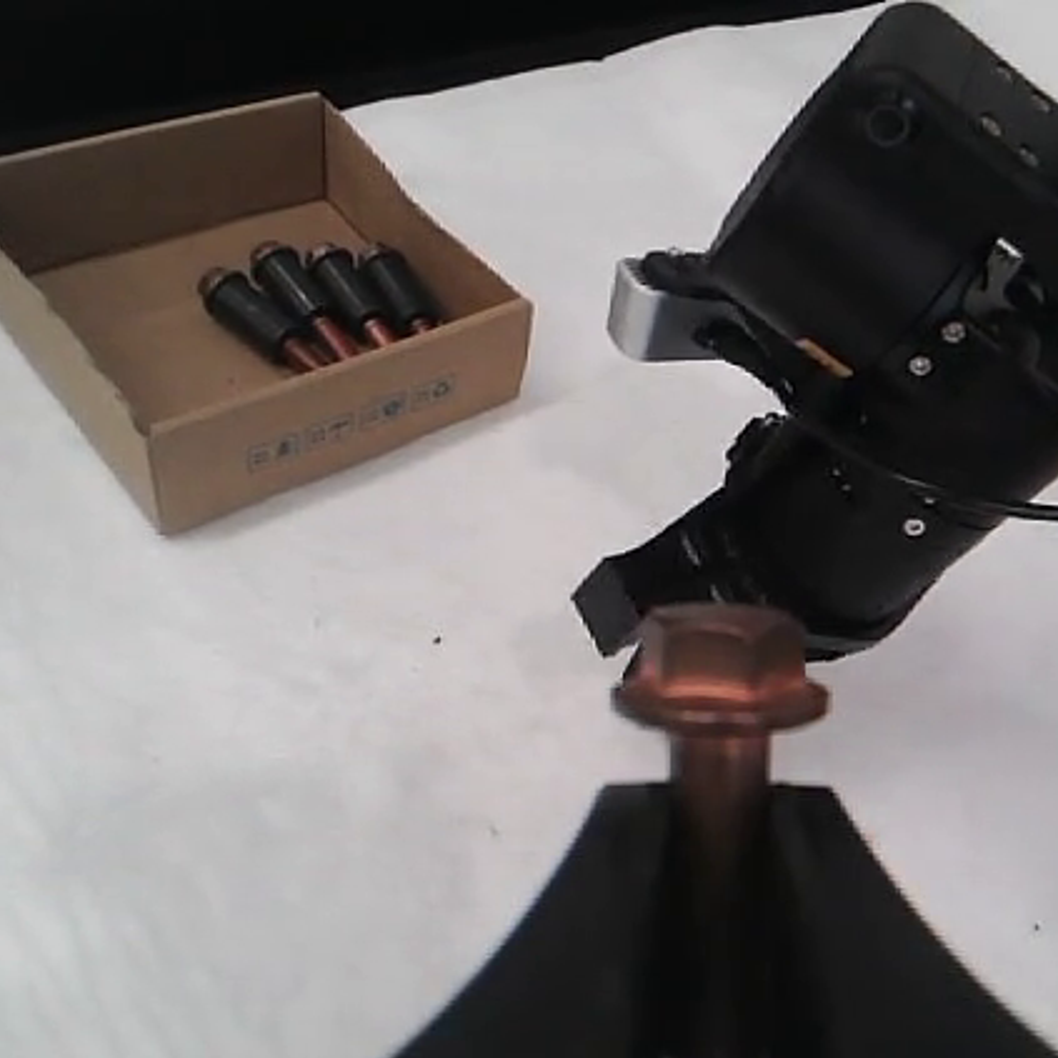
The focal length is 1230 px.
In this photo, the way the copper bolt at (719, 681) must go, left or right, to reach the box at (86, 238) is left.
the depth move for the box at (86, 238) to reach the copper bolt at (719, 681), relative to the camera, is closer
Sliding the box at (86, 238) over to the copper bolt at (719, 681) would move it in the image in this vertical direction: down.
